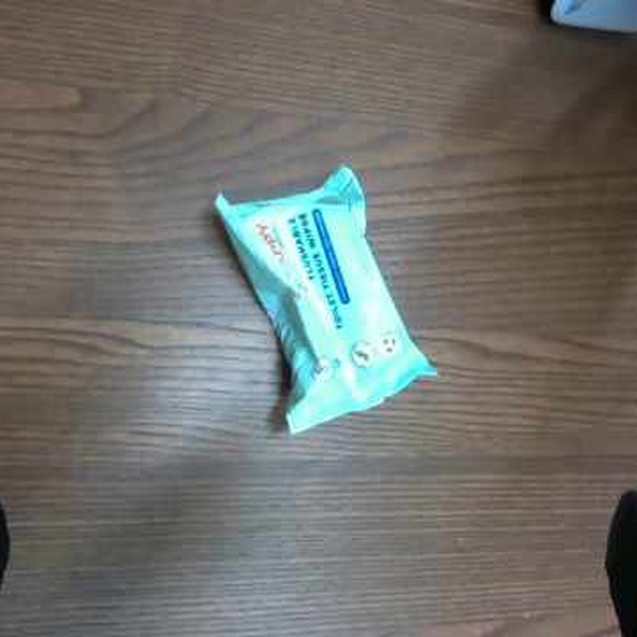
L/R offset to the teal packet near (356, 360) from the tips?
right: 3 cm
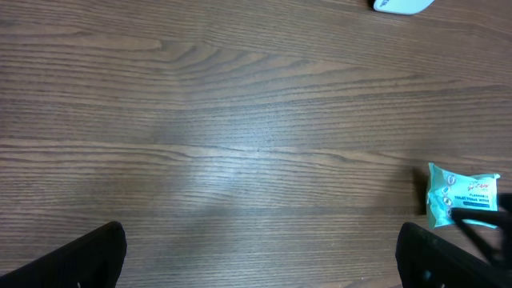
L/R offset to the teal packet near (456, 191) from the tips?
right: 25 cm
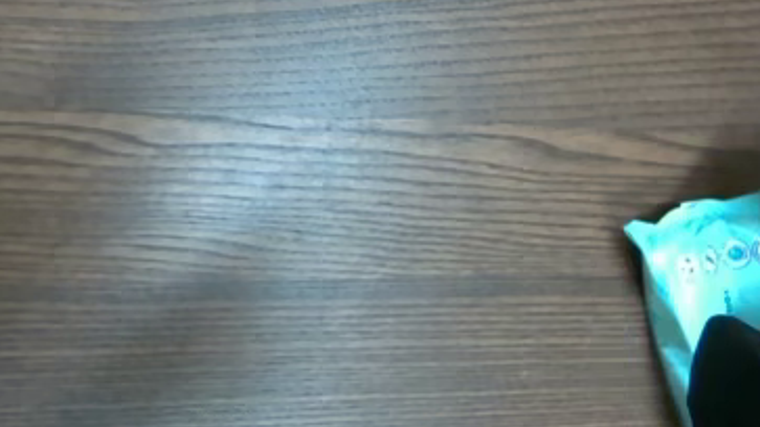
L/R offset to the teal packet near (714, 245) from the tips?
right: 19 cm
